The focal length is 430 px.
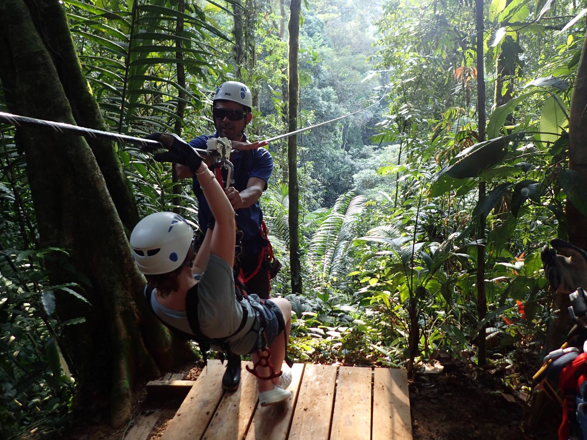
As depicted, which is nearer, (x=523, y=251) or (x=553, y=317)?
(x=553, y=317)

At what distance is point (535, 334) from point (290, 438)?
1.61 metres

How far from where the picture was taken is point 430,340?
289 centimetres

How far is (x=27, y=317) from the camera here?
207 cm

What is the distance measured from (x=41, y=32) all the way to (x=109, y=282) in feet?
4.68

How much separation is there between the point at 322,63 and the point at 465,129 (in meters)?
20.8

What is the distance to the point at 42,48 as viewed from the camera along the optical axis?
2.31 m

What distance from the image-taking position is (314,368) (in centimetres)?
240

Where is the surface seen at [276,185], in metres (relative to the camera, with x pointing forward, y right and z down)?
(9.78, -0.38, -0.79)

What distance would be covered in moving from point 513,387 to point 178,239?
2.08 metres

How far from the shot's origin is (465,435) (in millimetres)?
2143

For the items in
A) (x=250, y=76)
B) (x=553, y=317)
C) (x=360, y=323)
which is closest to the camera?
(x=553, y=317)

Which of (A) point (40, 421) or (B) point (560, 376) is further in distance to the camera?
(A) point (40, 421)

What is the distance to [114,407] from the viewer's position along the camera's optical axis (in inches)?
92.2

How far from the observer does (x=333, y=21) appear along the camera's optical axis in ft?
97.2

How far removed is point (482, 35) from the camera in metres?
2.38

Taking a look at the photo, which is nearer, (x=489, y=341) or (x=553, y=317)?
(x=553, y=317)

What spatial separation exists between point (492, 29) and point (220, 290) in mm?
2361

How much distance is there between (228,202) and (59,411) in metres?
1.79

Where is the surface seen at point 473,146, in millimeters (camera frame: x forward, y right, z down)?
(2058, 865, -353)

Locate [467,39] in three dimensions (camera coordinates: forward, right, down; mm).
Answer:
(3300, 1338, -1393)

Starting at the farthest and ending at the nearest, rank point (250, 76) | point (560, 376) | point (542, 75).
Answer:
point (250, 76), point (542, 75), point (560, 376)

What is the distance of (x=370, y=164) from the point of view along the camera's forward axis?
58.3 feet
